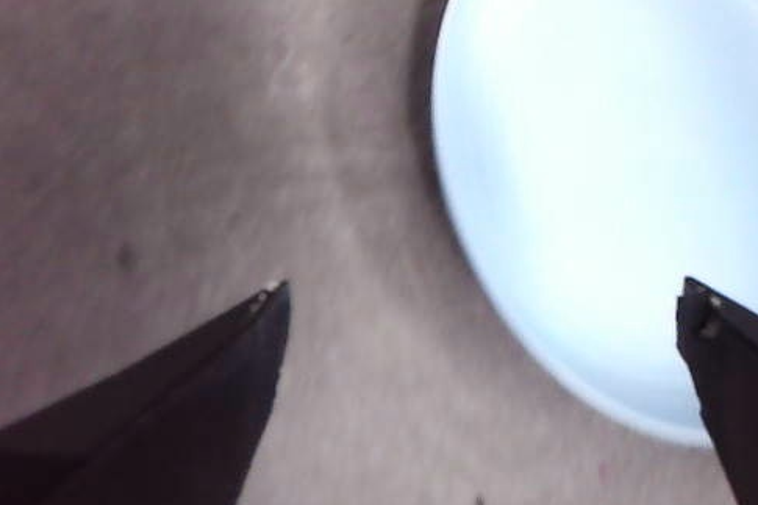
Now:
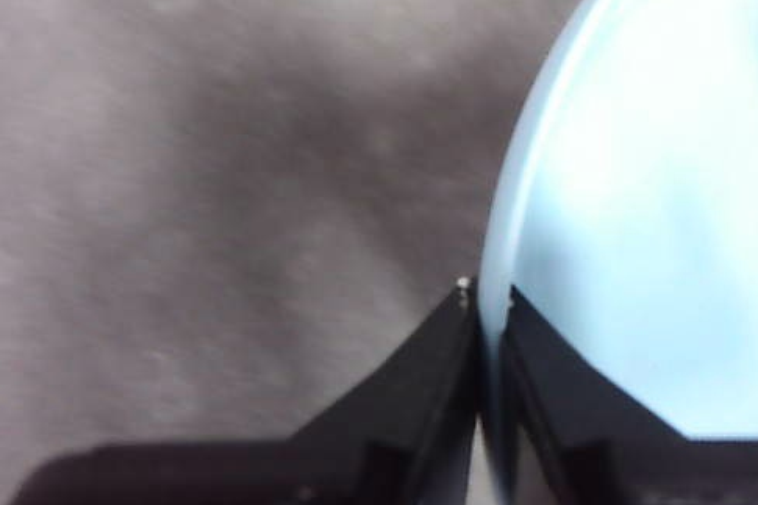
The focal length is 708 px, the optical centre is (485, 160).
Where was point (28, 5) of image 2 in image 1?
out of view
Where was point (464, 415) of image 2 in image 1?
on the gripper
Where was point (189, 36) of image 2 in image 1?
out of view
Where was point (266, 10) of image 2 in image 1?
out of view
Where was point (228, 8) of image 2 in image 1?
out of view
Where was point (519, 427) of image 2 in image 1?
on the gripper
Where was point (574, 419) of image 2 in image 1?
on the gripper
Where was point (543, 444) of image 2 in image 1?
on the gripper
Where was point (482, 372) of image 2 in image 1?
on the gripper
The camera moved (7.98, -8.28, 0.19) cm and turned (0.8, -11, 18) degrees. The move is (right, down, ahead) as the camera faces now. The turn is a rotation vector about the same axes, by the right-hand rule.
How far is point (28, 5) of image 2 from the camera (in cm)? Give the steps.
In image 1: out of view, so can't triangulate
Depth ~ 27.4 cm
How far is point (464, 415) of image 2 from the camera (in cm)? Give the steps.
In image 1: it moves with the camera, so can't triangulate
Depth ~ 10.5 cm
